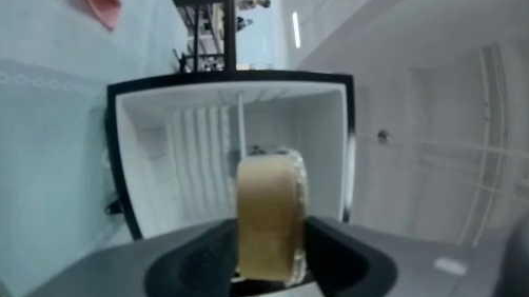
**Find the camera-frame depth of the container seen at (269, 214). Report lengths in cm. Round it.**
10

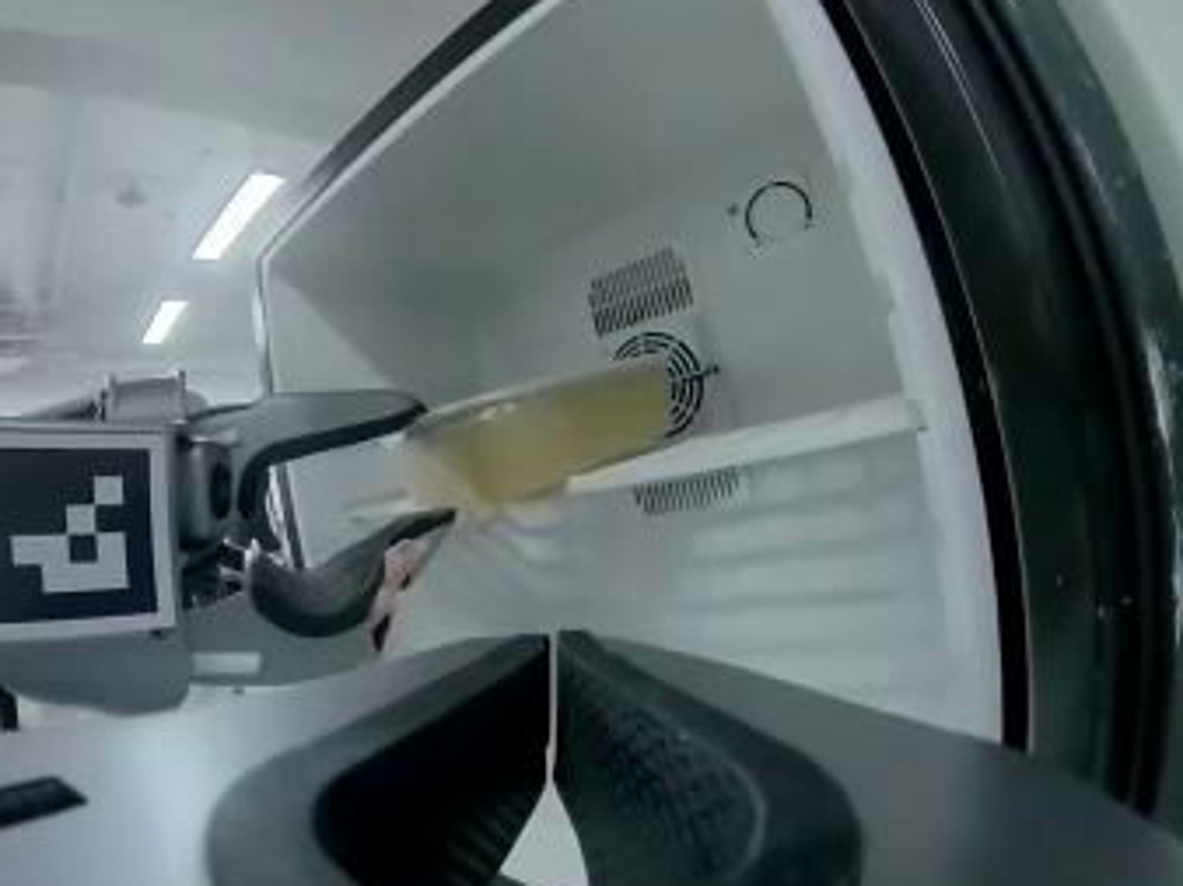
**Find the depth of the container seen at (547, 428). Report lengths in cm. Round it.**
24

